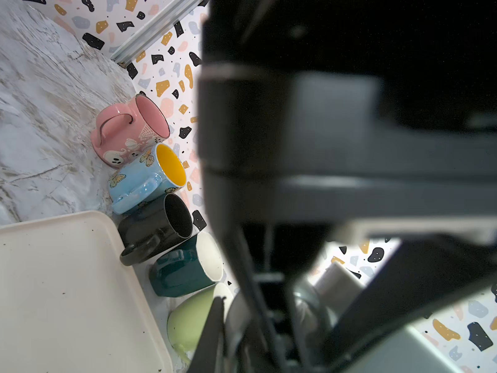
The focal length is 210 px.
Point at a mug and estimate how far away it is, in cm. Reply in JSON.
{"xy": [151, 176], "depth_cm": 33.1}
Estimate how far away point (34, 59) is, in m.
0.354
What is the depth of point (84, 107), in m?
0.412
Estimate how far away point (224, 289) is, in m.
0.377
